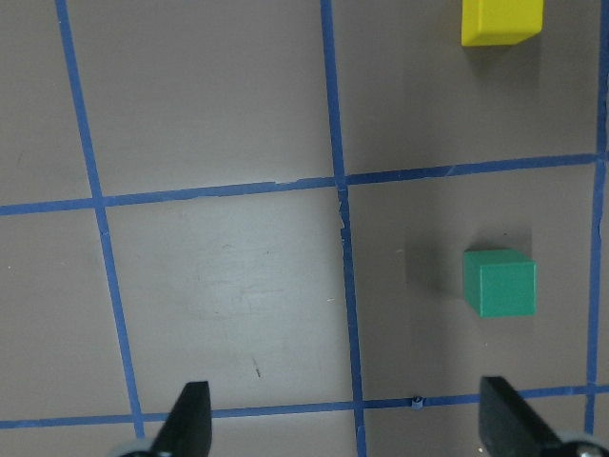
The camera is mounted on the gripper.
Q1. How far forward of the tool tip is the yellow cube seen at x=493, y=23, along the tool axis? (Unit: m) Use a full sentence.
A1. The gripper's remaining advance to be level with the yellow cube seen at x=493, y=23 is 0.209 meters.

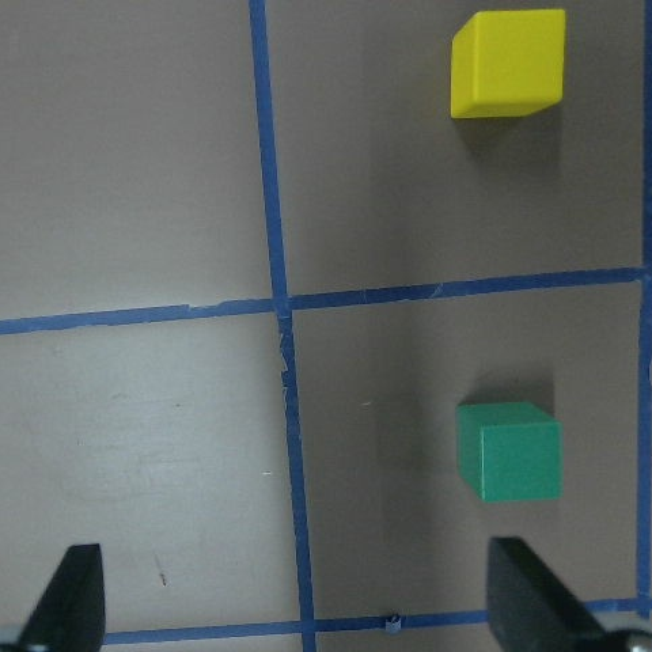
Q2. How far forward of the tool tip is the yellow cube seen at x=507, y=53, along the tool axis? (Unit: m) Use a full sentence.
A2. The gripper's remaining advance to be level with the yellow cube seen at x=507, y=53 is 0.214 meters.

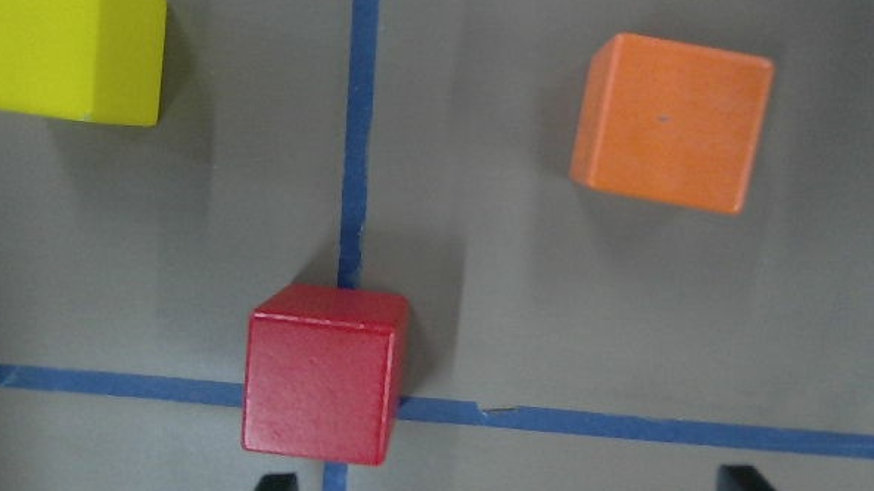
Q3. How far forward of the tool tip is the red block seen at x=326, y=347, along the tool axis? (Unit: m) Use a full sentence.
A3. The gripper's remaining advance to be level with the red block seen at x=326, y=347 is 0.061 meters.

